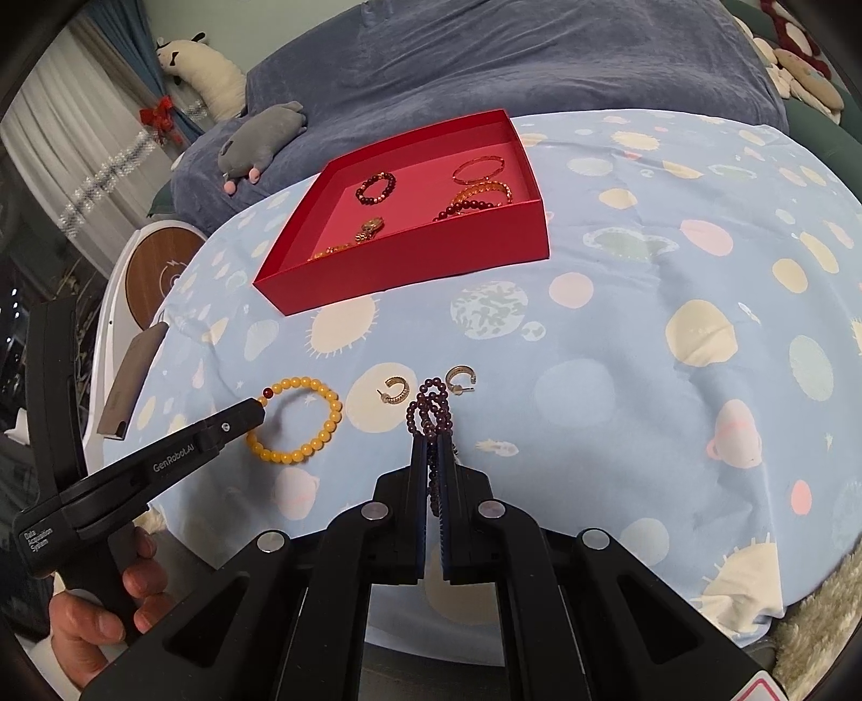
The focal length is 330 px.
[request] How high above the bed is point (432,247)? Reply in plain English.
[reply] It's 3.0 centimetres up.
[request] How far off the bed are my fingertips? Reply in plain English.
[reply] The tips are 4.1 centimetres up.
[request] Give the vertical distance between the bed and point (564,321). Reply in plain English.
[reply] It's 0.0 centimetres up.
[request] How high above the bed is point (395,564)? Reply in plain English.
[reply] It's 9.0 centimetres up.
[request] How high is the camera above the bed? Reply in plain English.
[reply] It's 16.2 centimetres up.
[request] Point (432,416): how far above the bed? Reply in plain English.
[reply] It's 4.1 centimetres up.
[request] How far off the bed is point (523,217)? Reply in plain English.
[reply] It's 4.0 centimetres up.
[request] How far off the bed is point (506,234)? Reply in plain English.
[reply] It's 2.8 centimetres up.
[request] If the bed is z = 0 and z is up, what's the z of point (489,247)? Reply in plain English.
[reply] It's 2.0 centimetres up.
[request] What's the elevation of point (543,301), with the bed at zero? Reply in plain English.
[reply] Its height is 0.0 centimetres.
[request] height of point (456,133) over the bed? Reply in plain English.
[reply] Its height is 3.0 centimetres.
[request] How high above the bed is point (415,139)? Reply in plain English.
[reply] It's 3.6 centimetres up.
